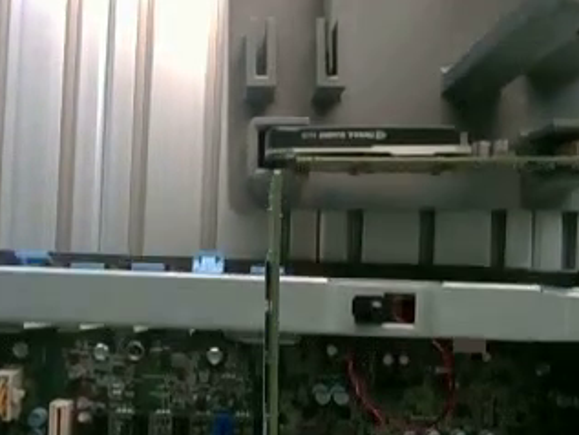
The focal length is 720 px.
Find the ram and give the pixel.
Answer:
[273,351]

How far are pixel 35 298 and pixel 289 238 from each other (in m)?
0.196

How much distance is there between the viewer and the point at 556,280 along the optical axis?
388 millimetres

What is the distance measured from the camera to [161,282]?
219 millimetres

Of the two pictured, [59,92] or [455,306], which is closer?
[455,306]

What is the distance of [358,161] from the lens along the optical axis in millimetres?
324

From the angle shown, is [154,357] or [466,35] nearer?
[154,357]

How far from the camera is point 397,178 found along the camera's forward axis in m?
0.400

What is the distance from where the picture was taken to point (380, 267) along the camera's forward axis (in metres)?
0.394

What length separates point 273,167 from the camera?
0.341 metres

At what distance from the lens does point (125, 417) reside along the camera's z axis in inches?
14.07

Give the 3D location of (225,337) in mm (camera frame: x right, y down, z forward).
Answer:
(-33, 62, 369)

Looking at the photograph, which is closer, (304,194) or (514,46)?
(514,46)

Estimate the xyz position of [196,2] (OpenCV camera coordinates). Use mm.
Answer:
(-52, -118, 406)

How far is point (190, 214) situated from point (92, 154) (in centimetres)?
6.3

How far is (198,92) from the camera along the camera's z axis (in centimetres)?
39.9

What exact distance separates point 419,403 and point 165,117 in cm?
20.3

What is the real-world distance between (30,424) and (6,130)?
0.520 feet
